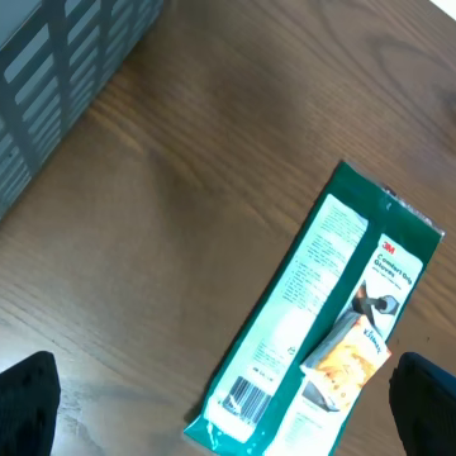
Query: how far away is the package at x=366, y=241 from the camera in this shot
Answer in inches. A rough figure will do. Format: JSON
Result: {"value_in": 16}
Query: how far away is the barcode at x=245, y=404 from the camera in this shot
Answer in inches. A rough figure will do. Format: JSON
Result: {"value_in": 14}
Query: Does the barcode at x=245, y=404 have a width larger than 2.9 in? Format: JSON
Result: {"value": false}
Query: Could you work out the distance between the barcode at x=245, y=404 and the package at x=366, y=241 (inches)? A rough figure will do. Format: JSON
Result: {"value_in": 8}
